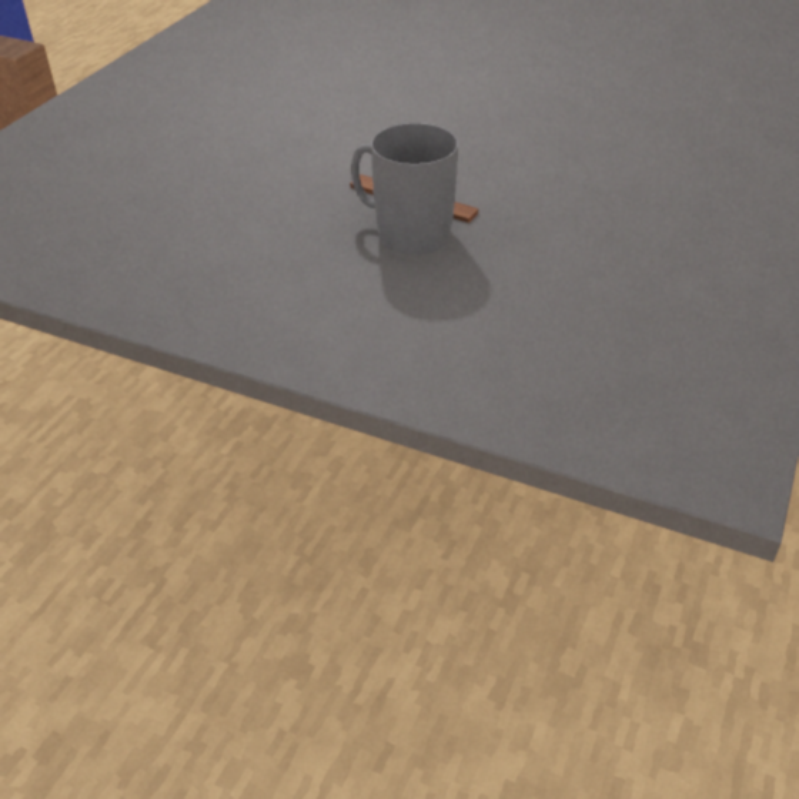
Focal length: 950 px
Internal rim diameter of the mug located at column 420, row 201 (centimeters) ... 9.4
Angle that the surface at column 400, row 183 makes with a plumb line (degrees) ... 1
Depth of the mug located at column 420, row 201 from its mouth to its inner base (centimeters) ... 11.4
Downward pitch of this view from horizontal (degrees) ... 43
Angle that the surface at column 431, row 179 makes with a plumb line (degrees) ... 1
